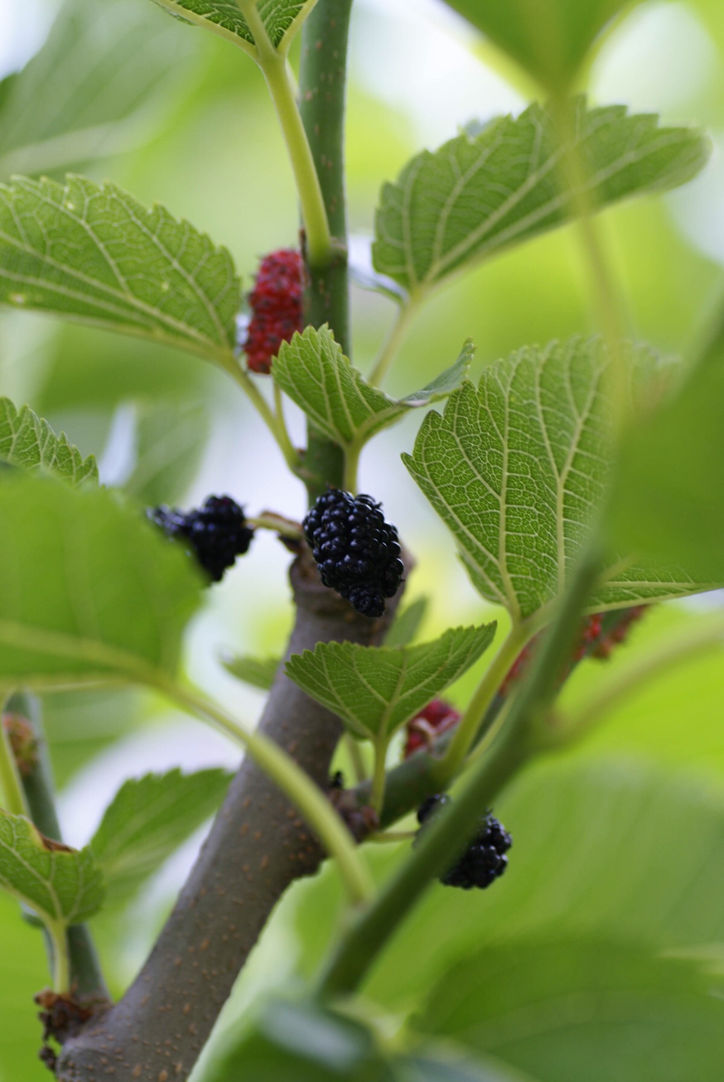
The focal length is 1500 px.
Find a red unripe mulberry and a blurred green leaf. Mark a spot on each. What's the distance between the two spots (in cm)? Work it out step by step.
Red unripe mulberry: pixel (274, 307), depth ≈ 28.2 cm
Blurred green leaf: pixel (519, 186), depth ≈ 27.5 cm
Offset in the image plane ≈ 5.0 cm
Depth offset = 28.2 - 27.5 = 0.7 cm
Distance = √(offset in the image plane² + depth offset²) = √(5.0² + 0.7²) = 5.0 cm
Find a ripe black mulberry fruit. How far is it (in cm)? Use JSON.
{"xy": [355, 550], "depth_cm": 23.6}
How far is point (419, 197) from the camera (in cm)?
27.5
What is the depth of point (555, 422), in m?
0.23
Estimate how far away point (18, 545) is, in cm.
18.9
